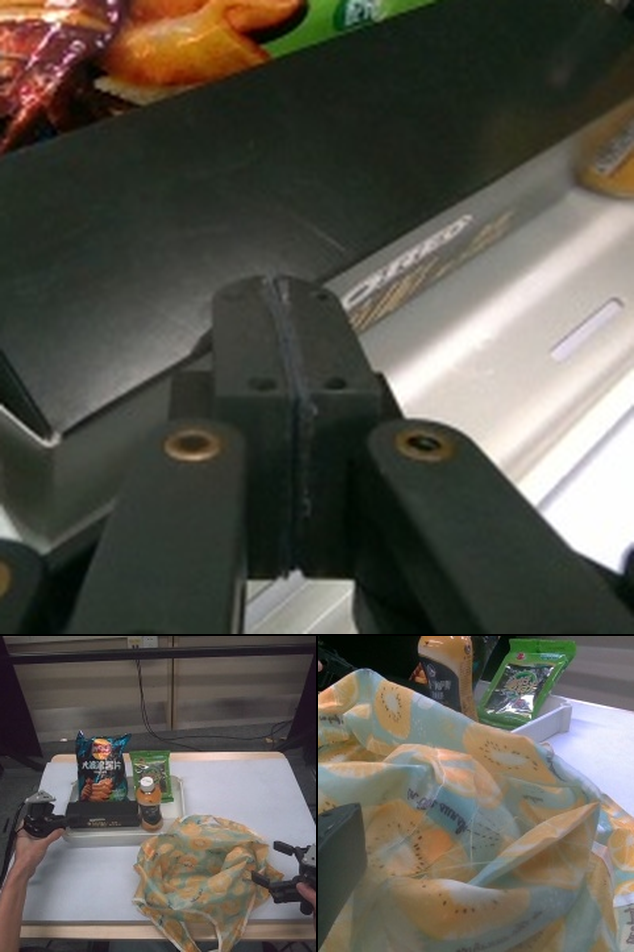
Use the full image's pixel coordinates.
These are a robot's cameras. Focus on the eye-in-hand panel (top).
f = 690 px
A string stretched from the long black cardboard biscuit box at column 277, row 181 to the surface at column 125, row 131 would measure 2.9 centimetres.
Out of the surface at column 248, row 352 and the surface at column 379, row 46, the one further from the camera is the surface at column 379, row 46.
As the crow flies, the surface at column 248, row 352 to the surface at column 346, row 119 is 7.6 centimetres.
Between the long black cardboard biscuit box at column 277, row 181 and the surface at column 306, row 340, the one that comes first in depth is the surface at column 306, row 340.
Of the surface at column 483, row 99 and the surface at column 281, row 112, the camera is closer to the surface at column 281, row 112.
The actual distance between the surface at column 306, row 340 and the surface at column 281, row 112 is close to 6.7 centimetres.
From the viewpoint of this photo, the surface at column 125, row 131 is 11.8 centimetres away.
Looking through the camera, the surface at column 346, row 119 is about 13.9 centimetres away.
